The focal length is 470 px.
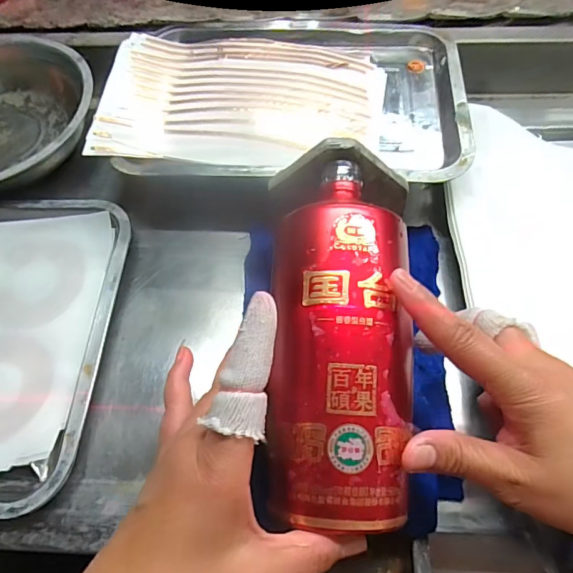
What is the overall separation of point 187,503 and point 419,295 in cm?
14.8

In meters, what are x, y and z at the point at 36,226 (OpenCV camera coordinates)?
(-0.229, -0.055, 0.432)

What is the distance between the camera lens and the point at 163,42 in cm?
47.0

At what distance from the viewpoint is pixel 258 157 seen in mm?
407

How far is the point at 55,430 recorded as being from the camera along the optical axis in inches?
13.29

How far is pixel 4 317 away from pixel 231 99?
0.273 m

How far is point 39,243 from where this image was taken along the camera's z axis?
42.6cm

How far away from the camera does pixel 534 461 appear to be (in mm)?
222

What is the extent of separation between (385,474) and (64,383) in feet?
0.818

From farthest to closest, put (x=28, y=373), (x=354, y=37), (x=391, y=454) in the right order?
(x=354, y=37) → (x=28, y=373) → (x=391, y=454)

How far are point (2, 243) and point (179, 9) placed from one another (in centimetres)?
33.5

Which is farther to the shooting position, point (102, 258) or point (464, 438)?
point (102, 258)

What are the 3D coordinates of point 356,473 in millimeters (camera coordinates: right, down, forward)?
(33, 90, 226)

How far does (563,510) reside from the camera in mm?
215

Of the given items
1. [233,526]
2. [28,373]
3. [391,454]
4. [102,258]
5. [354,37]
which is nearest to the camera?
[233,526]

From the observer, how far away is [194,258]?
41.8cm

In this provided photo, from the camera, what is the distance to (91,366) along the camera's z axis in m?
0.351

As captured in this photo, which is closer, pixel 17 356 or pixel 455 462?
pixel 455 462

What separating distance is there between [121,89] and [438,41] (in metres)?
0.309

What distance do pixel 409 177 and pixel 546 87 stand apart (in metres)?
0.312

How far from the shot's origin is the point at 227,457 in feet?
0.695

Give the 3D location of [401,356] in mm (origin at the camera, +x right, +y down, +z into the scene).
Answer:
(63, 38, 259)
